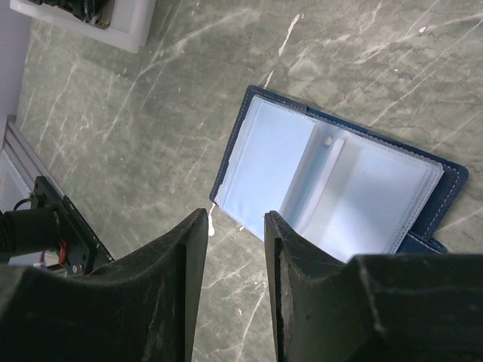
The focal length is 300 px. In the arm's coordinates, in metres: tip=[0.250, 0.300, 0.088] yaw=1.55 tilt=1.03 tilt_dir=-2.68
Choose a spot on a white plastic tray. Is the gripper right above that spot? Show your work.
White plastic tray: pixel (128, 32)
Spot straight below the gripper: (302, 202)
Offset right in the picture ≈ -0.196 m
Offset up in the picture ≈ 0.168 m
Picture right, in the arm's axes = (cos(yaw), sin(yaw)) = (cos(1.55), sin(1.55)) = (0.021, 1.000)
Picture up, in the arm's axes = (-sin(yaw), cos(yaw)) = (-1.000, 0.021)
Move = offset right · picture right + offset up · picture up = -0.196 · (0.021, 1.000) + 0.168 · (-1.000, 0.021) = (-0.172, -0.192) m
Target = tip + move = (0.250, 0.300) + (-0.172, -0.192) = (0.078, 0.108) m
Length of the move = √((-0.172)² + (-0.192)²) = 0.258 m
Lined up (within 0.02 m)? 0.258 ≥ 0.02, so no
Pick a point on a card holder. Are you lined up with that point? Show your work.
Card holder: pixel (306, 165)
Spot straight below the gripper: (302, 202)
Offset right in the picture ≈ 0.002 m
Offset up in the picture ≈ 0.025 m
Picture right, in the arm's axes = (cos(yaw), sin(yaw)) = (cos(1.55), sin(1.55)) = (0.021, 1.000)
Picture up, in the arm's axes = (-sin(yaw), cos(yaw)) = (-1.000, 0.021)
Move = offset right · picture right + offset up · picture up = 0.002 · (0.021, 1.000) + 0.025 · (-1.000, 0.021) = (-0.025, 0.003) m
Target = tip + move = (0.250, 0.300) + (-0.025, 0.003) = (0.225, 0.303) m
Length of the move = √((-0.025)² + 0.003²) = 0.025 m
Lined up (within 0.02 m)? 0.025 ≥ 0.02, so no
